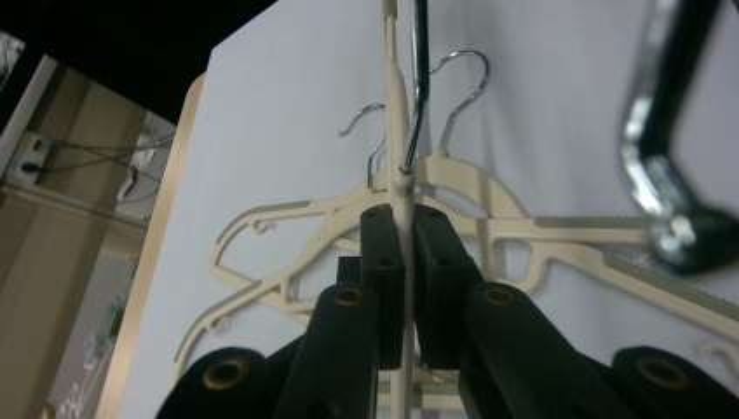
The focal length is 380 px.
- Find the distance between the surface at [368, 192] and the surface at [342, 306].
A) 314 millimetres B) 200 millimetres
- B) 200 millimetres
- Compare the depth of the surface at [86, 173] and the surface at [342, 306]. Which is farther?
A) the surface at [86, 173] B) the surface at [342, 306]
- A) the surface at [86, 173]
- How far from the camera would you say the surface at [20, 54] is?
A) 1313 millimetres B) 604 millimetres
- A) 1313 millimetres
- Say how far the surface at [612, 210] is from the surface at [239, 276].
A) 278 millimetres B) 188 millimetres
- A) 278 millimetres
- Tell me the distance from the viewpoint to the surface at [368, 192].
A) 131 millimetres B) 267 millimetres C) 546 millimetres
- B) 267 millimetres
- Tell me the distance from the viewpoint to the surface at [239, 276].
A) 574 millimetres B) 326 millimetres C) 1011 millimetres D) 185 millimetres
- B) 326 millimetres
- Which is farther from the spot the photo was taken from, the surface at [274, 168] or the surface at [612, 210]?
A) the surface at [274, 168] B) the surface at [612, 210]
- A) the surface at [274, 168]
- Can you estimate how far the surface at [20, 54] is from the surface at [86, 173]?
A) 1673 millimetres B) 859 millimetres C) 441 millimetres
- C) 441 millimetres
